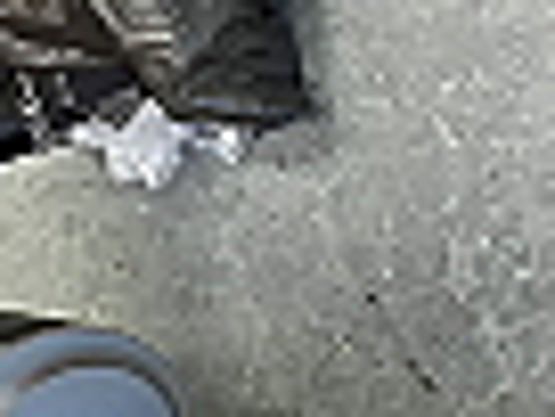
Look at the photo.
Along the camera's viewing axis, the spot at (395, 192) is 0.51 meters out.
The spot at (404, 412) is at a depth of 0.52 meters.
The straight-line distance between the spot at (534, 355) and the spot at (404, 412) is 0.12 meters.
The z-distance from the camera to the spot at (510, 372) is 0.46 meters.
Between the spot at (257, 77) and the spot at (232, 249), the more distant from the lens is the spot at (232, 249).
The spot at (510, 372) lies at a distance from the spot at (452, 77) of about 0.19 meters.
